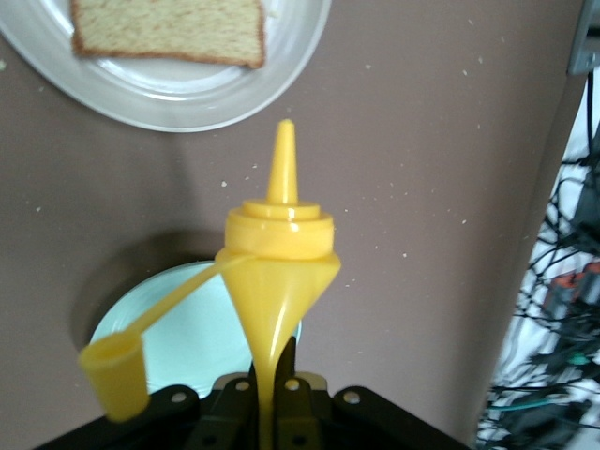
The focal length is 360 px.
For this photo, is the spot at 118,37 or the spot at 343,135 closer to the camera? spot at 118,37
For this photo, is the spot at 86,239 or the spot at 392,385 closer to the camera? spot at 86,239
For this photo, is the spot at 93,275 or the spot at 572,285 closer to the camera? spot at 93,275
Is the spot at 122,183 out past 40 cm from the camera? no
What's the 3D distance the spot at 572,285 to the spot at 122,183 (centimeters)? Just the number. 71.8
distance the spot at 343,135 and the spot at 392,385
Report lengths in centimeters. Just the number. 42.4
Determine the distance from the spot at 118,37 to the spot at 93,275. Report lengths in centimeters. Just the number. 18.5
